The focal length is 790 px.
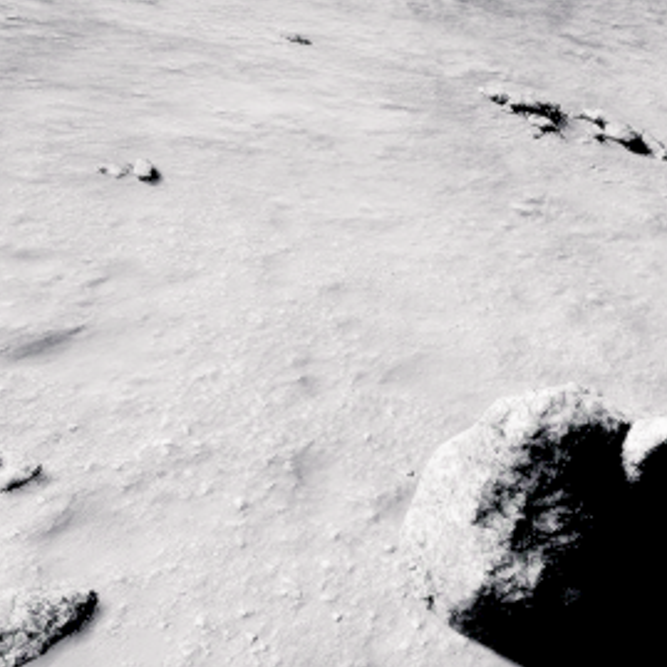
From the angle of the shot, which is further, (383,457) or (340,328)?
(340,328)

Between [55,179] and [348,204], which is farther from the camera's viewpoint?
[348,204]

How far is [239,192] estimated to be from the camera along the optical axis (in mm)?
14463

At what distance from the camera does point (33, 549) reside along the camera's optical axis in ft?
26.1

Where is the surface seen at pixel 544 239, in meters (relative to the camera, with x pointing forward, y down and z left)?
(15.82, -1.93, -4.33)

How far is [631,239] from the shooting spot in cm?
1695

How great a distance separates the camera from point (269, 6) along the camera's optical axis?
84.2 feet

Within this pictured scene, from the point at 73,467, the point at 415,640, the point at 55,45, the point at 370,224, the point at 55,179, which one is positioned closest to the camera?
the point at 415,640

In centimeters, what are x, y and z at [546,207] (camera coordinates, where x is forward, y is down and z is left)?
(1748, -288, -486)

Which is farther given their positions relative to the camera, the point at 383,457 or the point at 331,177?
the point at 331,177

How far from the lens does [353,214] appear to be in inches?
581

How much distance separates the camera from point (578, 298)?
45.3ft

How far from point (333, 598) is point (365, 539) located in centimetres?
77

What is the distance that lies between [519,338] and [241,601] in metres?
6.10

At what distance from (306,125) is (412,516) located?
11.5 meters

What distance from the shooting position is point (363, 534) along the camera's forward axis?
28.3 ft

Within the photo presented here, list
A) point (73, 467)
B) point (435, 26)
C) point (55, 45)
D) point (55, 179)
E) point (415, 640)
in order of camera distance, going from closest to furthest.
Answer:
1. point (415, 640)
2. point (73, 467)
3. point (55, 179)
4. point (55, 45)
5. point (435, 26)

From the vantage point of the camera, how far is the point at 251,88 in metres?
19.1

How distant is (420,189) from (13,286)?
8.31 metres

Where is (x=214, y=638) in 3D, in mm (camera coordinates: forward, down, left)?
(7504, 2430, 873)

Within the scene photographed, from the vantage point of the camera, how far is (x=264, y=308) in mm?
11600

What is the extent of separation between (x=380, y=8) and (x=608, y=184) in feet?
47.9

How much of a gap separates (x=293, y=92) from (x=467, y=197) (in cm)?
564
